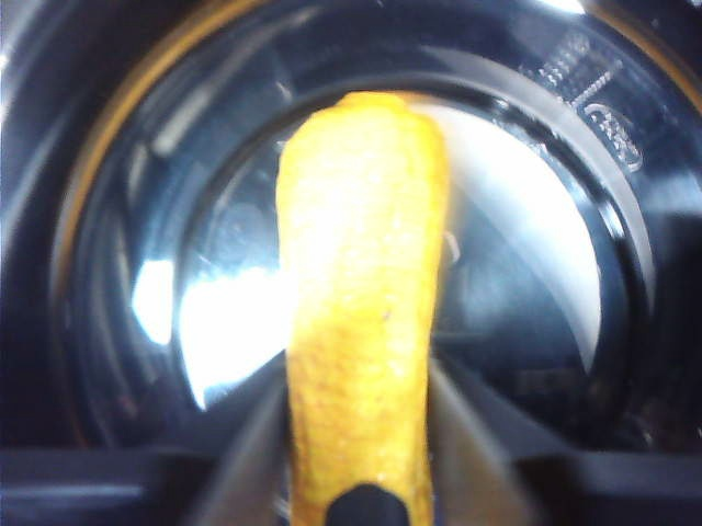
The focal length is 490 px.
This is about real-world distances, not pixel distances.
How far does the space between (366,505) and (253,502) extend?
2.3 cm

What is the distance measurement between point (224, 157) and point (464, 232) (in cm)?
8.0

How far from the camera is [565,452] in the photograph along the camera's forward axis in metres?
0.081

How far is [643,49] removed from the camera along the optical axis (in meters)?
0.126

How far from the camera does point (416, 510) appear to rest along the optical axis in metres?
0.103

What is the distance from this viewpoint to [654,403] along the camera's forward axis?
0.507 ft

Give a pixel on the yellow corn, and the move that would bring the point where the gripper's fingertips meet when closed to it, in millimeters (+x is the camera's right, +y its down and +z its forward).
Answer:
[361, 297], offset (0, -18, -31)

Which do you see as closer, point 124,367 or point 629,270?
point 124,367

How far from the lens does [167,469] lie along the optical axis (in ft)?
0.224

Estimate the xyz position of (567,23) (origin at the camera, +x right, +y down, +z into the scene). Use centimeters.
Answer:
(5.3, -6.1, 12.6)

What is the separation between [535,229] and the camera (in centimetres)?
16.7

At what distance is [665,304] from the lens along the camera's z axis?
6.05 inches

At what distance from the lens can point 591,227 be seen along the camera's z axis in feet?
0.536

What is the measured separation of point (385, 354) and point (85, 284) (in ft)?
0.253

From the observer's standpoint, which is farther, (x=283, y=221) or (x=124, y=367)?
(x=124, y=367)

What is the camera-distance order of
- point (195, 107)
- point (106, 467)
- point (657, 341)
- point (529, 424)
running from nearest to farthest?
point (106, 467) → point (529, 424) → point (195, 107) → point (657, 341)

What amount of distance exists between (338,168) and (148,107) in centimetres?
5.1

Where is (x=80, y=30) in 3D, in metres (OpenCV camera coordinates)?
(-0.052, -0.043, 0.093)
